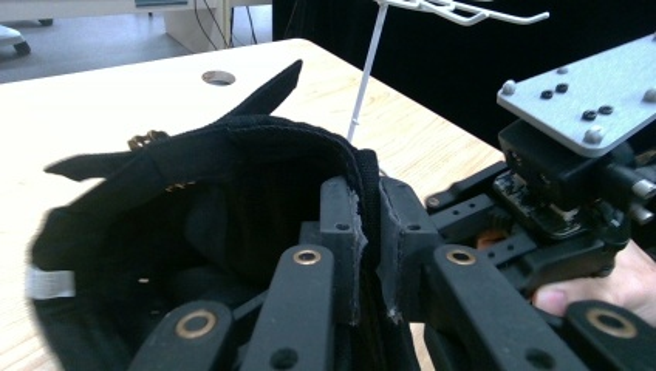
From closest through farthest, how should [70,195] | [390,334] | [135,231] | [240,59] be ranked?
[390,334], [135,231], [70,195], [240,59]

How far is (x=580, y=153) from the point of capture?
13.5cm

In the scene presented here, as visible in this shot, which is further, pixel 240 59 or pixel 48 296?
pixel 240 59

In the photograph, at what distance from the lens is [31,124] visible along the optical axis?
349mm

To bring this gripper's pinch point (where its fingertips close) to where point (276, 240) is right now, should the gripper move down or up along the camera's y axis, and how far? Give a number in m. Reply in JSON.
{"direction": "down", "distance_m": 0.019}

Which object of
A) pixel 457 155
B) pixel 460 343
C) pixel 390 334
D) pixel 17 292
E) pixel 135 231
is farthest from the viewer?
pixel 457 155

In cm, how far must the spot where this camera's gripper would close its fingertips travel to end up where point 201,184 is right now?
6.1

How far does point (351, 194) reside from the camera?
0.103 m

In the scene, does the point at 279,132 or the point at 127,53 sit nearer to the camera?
the point at 279,132

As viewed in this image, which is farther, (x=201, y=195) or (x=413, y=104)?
(x=413, y=104)

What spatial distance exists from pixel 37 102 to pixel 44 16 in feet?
3.319

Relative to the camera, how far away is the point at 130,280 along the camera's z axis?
0.512 feet

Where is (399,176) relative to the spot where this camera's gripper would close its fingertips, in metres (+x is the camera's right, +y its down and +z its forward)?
(0.078, -0.016, 0.291)

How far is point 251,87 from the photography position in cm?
49.3

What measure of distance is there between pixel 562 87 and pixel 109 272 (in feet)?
0.709

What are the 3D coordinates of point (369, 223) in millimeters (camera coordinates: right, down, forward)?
(13, 12, 102)

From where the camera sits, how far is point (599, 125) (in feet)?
0.433

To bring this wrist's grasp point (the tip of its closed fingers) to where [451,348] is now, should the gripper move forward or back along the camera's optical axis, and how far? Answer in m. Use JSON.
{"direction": "back", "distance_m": 0.049}

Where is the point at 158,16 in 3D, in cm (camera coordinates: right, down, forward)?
(-96.8, -97.4, 191.6)

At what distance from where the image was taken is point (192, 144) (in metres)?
0.105

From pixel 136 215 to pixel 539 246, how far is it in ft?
0.583

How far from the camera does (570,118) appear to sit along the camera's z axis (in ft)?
0.461

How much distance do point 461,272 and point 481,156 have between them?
455 mm

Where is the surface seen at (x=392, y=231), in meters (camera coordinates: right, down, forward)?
(0.017, 0.012, 0.086)

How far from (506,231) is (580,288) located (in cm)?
3.9

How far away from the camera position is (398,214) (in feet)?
0.283

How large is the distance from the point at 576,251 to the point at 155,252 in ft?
0.632
